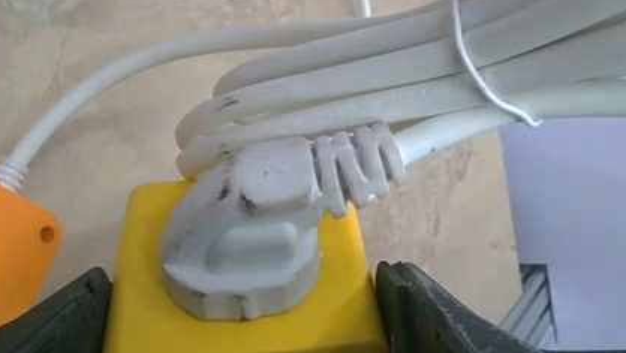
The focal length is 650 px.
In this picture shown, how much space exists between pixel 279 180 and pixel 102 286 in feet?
0.15

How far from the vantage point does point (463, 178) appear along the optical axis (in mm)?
597

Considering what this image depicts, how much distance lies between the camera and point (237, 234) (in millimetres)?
121

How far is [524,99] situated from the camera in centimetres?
12.5

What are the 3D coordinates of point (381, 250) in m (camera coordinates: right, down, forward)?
(0.049, 0.054, 0.475)

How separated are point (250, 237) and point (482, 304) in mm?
543

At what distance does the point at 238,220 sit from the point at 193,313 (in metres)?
0.02

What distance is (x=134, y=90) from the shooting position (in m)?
0.30

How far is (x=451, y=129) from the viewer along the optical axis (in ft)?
0.42

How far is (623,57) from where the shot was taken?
0.12 meters

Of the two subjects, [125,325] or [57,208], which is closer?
[125,325]

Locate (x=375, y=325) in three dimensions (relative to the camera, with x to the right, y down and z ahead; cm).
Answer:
(1.2, 3.0, 12.9)

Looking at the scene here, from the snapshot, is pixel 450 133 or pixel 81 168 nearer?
pixel 450 133

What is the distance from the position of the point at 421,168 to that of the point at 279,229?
0.42 metres

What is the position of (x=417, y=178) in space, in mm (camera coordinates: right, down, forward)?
(83, 2, 523)

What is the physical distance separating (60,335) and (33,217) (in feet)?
0.42

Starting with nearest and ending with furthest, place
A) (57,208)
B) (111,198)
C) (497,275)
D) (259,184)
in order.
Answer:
(259,184) → (57,208) → (111,198) → (497,275)

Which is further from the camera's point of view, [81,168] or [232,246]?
[81,168]

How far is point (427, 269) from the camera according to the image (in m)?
0.53

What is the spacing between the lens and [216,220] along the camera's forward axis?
12.0 cm

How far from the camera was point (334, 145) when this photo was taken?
4.89 inches

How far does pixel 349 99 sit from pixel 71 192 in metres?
0.18

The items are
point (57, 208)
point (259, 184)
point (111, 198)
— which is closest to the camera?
point (259, 184)
